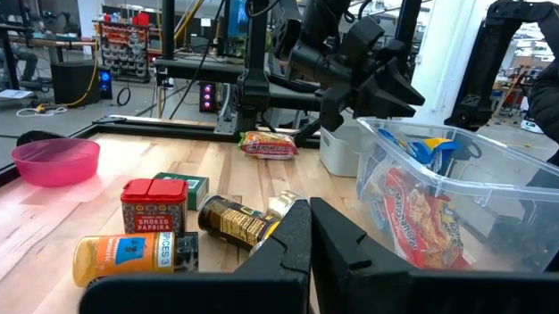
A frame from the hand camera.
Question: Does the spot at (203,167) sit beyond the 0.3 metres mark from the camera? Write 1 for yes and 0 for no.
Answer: 1

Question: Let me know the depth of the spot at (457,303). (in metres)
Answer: 0.036 metres.

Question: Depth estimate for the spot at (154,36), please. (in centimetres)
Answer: 409.2 centimetres.

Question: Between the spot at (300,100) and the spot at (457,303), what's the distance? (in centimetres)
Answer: 111.7 centimetres.

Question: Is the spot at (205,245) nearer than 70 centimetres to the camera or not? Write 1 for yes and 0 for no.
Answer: 1

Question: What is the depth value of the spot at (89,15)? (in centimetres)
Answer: 396.7 centimetres.

